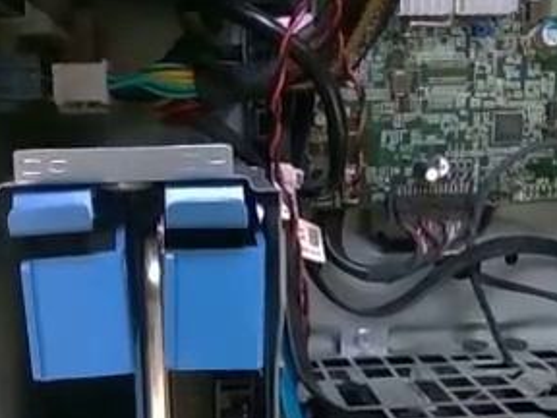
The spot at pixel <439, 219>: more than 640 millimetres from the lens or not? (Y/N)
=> N.
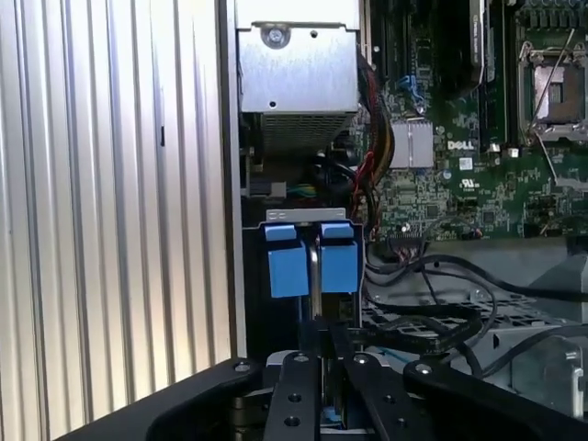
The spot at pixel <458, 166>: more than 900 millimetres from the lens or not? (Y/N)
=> N.
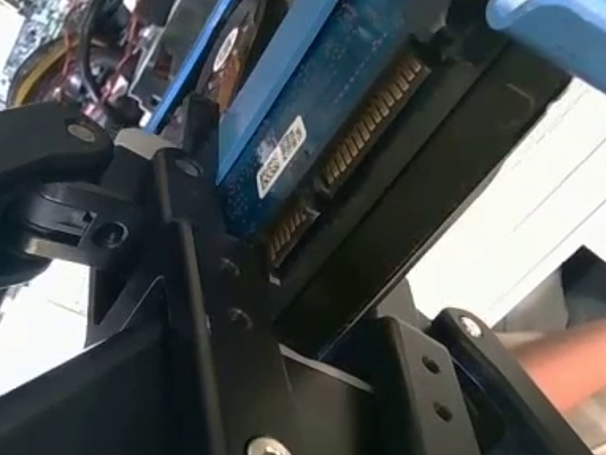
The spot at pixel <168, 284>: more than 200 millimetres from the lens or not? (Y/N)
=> N.
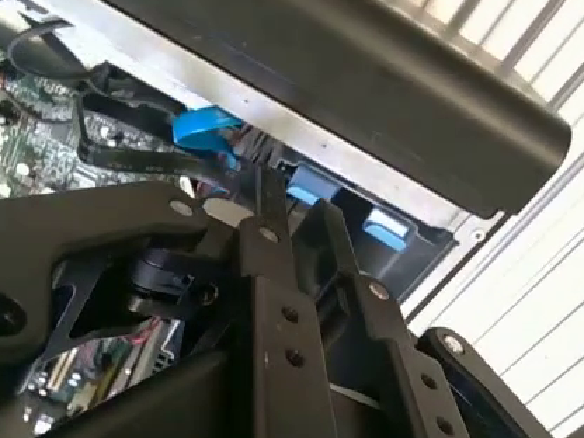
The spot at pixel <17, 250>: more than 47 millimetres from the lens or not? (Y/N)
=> Y.
